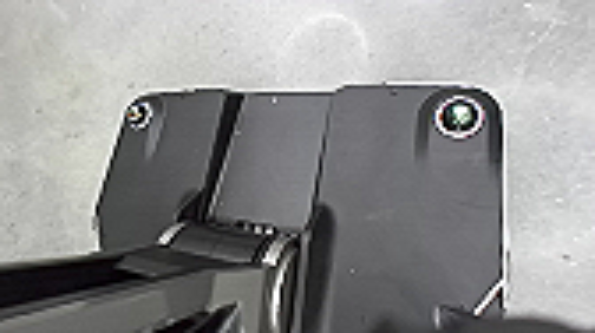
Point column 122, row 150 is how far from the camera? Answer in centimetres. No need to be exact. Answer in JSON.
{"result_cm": 60}
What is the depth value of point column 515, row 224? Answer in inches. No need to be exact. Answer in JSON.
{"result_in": 24}
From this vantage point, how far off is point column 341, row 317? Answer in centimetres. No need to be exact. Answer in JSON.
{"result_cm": 39}
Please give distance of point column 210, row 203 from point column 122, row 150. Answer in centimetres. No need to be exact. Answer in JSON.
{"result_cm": 22}
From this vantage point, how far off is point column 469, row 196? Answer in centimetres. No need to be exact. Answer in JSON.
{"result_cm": 39}
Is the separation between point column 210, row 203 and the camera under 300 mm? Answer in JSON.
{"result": false}
